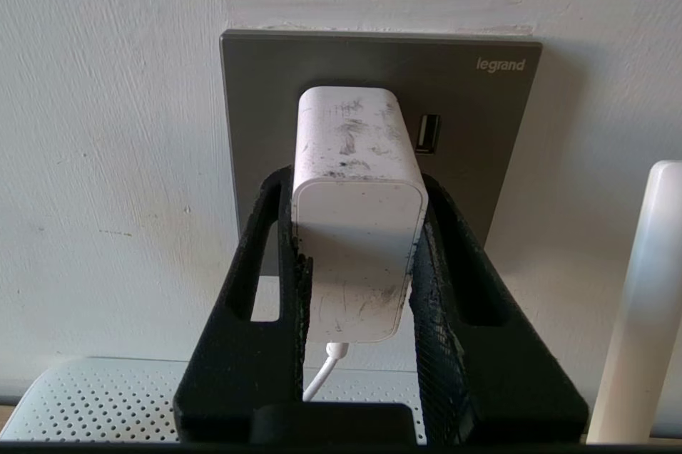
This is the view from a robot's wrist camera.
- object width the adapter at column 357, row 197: 1.1 inches.
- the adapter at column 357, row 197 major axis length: 2.7 inches.
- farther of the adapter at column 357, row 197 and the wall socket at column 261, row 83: The wall socket.
